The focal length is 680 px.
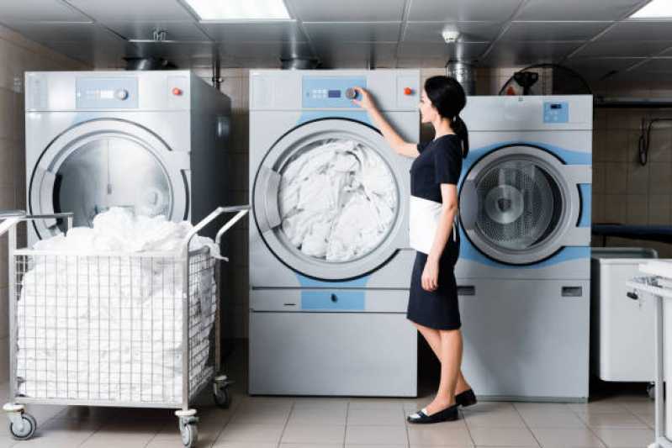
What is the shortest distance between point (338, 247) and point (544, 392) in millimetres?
1235

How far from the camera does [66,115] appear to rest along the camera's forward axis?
3.35 m

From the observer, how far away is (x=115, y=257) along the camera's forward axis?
2.62m

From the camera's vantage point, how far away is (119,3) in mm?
3193

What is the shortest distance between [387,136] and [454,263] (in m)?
0.69

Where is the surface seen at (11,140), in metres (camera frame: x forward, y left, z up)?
(3.63, 1.74, 0.45)

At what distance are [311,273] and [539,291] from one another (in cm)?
111

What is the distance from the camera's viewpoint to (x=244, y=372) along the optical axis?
3869mm

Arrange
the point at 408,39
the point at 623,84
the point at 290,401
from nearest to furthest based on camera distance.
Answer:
the point at 290,401 → the point at 408,39 → the point at 623,84

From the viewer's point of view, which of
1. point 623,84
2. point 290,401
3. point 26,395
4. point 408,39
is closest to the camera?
point 26,395

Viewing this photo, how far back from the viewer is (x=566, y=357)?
3299mm

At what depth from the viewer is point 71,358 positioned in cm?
263

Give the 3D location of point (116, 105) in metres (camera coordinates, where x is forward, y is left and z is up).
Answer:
(3.33, 1.08, 0.58)

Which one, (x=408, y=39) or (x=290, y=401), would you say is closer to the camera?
(x=290, y=401)

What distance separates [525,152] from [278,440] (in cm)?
175

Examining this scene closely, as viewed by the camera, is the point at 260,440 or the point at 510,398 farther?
the point at 510,398

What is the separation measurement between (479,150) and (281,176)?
38.2 inches

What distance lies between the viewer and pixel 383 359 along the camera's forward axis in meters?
3.26

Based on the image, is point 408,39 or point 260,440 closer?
point 260,440

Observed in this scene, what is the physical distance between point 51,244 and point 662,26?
3.19m

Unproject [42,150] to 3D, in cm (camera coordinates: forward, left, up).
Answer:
(335, 145, 37)

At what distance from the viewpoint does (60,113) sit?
335 cm

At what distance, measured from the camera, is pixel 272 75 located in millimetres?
3264
